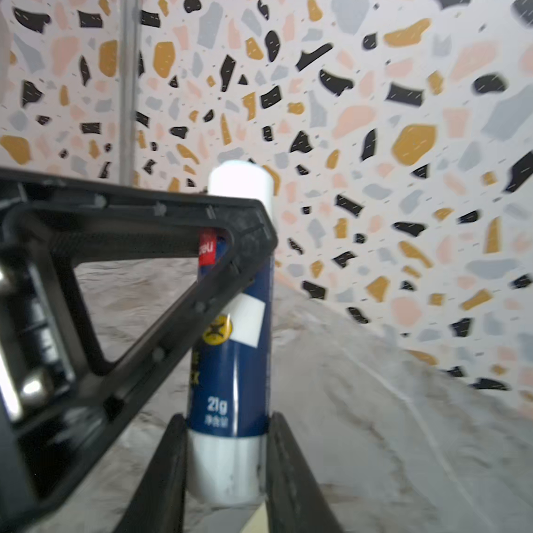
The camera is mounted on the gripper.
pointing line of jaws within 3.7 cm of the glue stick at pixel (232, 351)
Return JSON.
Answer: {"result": true}
